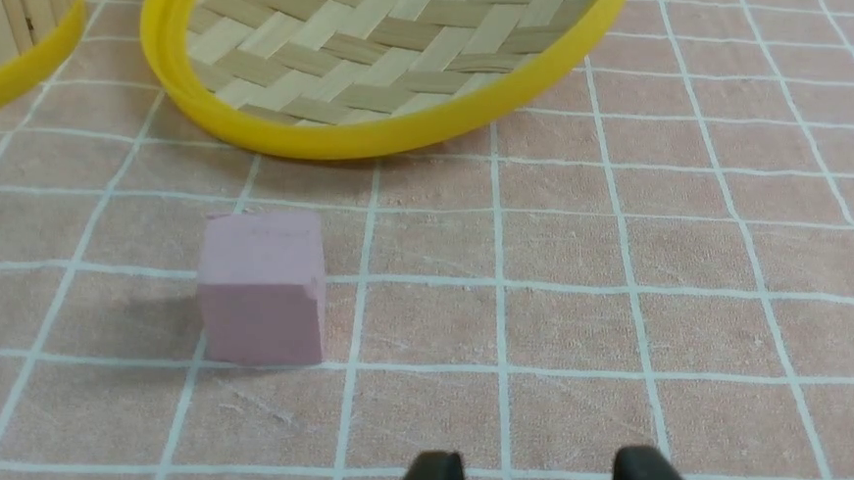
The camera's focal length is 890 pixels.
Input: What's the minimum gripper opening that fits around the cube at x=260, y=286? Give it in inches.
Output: 1.4 in.
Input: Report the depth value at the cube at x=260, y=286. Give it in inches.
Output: 10.0 in.
